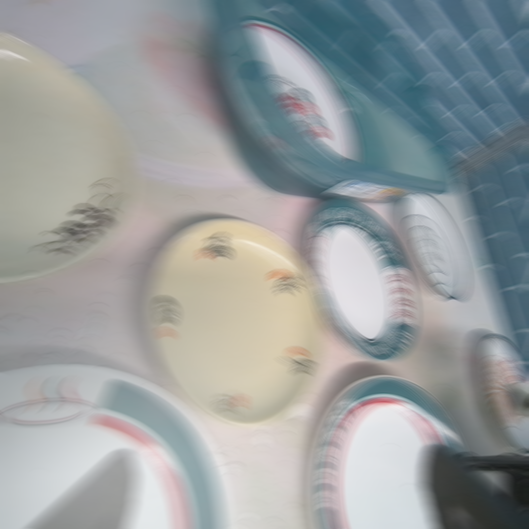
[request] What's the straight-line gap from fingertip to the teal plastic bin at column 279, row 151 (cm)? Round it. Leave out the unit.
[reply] 21
